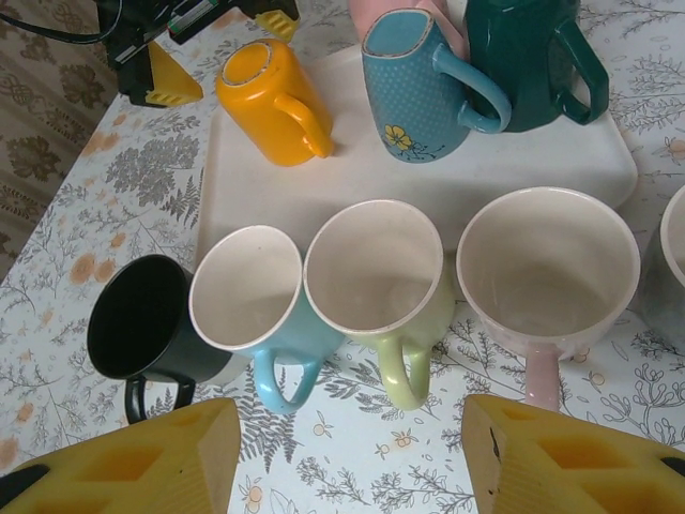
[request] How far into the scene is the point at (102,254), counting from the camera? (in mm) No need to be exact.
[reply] ~492 mm
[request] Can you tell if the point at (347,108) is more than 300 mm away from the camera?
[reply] yep
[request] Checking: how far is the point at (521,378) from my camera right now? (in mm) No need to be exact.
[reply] ~274 mm
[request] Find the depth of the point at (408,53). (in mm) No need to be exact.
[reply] ~288 mm
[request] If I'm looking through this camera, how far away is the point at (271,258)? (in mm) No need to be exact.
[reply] ~300 mm
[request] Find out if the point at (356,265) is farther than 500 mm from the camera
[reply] nope
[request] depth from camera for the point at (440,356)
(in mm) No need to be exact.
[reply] ~300 mm
